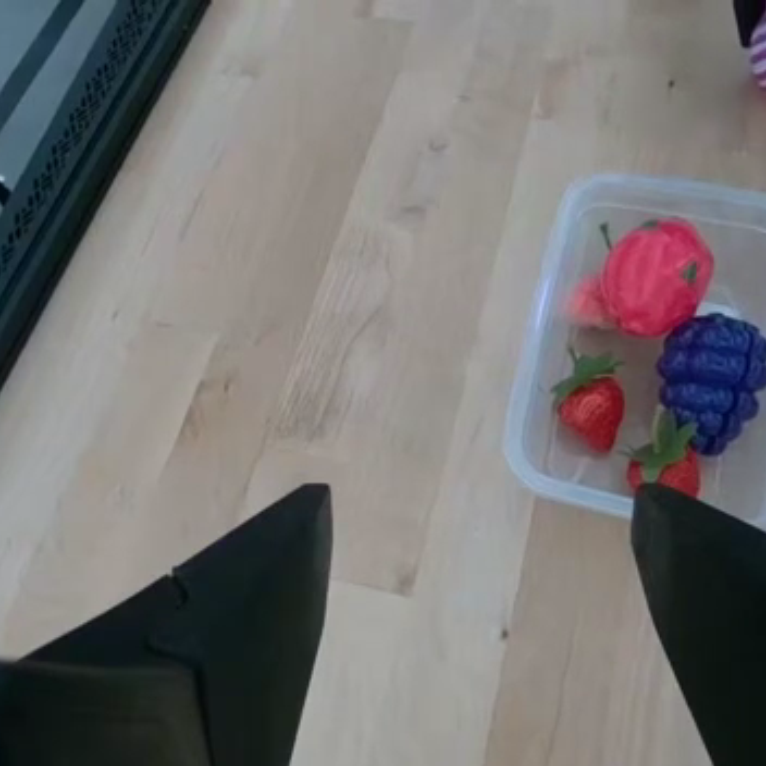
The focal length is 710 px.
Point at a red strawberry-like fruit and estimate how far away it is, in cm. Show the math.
Pixel: (588, 399)
Opposite edges: (582, 438), (596, 356)
Size in the image = √((596 - 582)² + (438 - 356)²) = 83 px
Physical size ≈ 4.0 cm
Depth = focal length × physical size / size in the image = 710 × 4.0 / 83 = 34.2 cm
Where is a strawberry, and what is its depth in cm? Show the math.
Pixel: (658, 275)
Opposite edges: (627, 234), (684, 319)
Size in the image = √((684 - 627)² + (319 - 234)²) = 102 px
Physical size ≈ 4.8 cm
Depth = focal length × physical size / size in the image = 710 × 4.8 / 102 = 33.4 cm
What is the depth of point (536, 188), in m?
0.419
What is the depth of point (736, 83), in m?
0.440
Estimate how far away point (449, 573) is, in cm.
33.0
